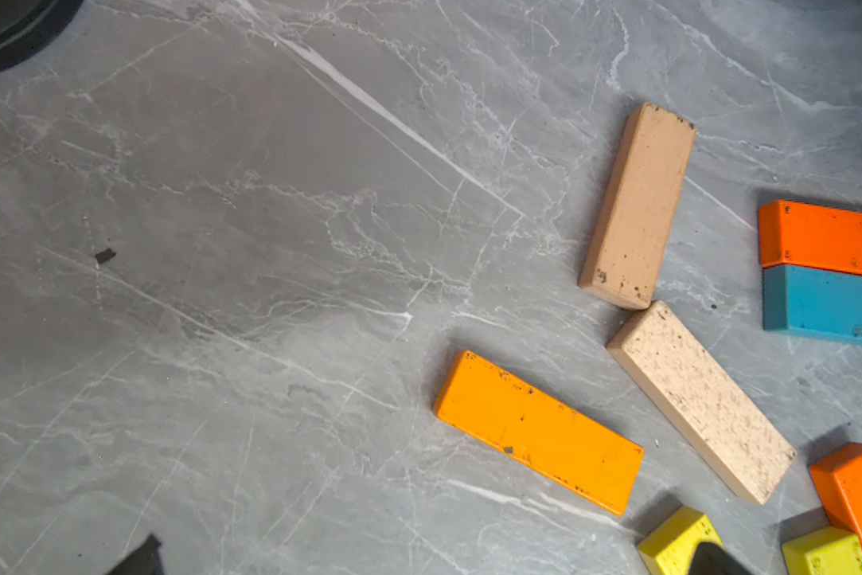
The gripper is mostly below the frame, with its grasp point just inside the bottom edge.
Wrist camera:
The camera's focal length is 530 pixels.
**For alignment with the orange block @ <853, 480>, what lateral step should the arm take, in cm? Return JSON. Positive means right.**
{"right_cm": 18.8}

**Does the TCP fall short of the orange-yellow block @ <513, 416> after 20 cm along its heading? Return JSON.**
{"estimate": false}

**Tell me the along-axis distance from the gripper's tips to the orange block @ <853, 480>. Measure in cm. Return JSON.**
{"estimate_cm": 11.0}

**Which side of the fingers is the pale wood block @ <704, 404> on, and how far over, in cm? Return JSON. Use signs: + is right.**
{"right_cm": 11.8}

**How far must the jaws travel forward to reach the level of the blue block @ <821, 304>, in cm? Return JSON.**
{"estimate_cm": 15.3}

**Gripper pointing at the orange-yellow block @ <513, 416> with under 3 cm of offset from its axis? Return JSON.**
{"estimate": false}

